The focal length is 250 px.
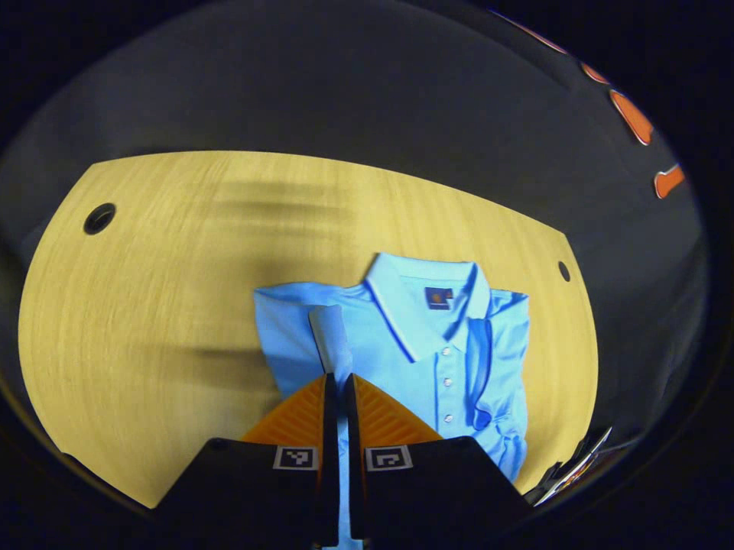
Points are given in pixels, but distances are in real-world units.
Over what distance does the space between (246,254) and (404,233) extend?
0.186m

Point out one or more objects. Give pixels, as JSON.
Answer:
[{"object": "sleeve", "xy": [330, 336]}]

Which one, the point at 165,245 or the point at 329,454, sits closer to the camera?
the point at 329,454

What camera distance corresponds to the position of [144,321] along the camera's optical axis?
0.153 metres

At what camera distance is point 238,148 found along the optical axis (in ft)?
0.849

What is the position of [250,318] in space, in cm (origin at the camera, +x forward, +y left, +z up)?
(19.5, 10.2, -4.4)

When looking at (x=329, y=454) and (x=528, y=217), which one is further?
(x=528, y=217)

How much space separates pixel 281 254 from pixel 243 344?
105mm

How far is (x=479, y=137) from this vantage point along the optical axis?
0.784 feet

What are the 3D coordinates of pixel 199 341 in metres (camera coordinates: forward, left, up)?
(0.169, 0.144, -0.066)

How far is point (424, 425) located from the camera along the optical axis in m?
0.086

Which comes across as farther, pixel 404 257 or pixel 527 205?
pixel 527 205

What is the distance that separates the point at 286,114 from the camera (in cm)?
21.0

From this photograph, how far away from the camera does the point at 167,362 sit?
0.486 ft

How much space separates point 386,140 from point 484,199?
235mm

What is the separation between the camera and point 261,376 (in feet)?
0.579

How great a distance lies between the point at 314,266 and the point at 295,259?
0.069 ft

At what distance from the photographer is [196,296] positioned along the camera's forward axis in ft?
0.604
